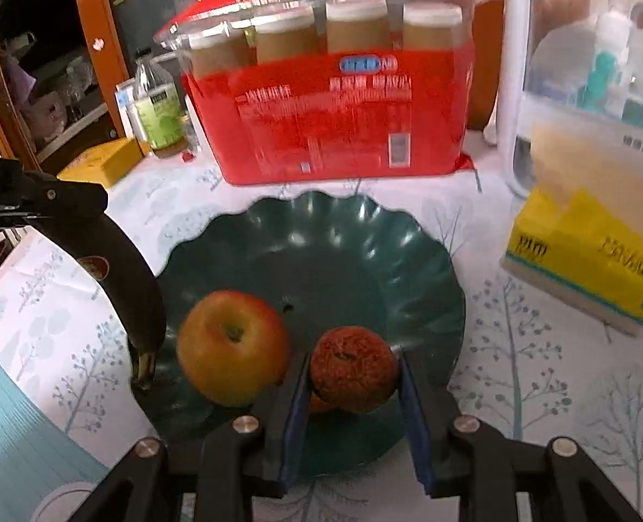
What is the depth value of the dark green plate @ (x=408, y=248)?
1: 54 centimetres
2: 12 centimetres
3: 116 centimetres
4: 25 centimetres
4: 25 centimetres
Measure the dark green plate @ (x=408, y=248) to the rough red fruit @ (x=354, y=369), straight line.
1: 17 centimetres
2: 28 centimetres
1: 17 centimetres
Which has the lower depth value, the rough red fruit @ (x=354, y=369) or the apple @ (x=232, y=346)?
1: the rough red fruit
2: the apple
1: the rough red fruit
Farther one, the surface at (x=540, y=121) or the red package @ (x=342, y=117)?
1: the surface at (x=540, y=121)
2: the red package @ (x=342, y=117)
2: the red package @ (x=342, y=117)
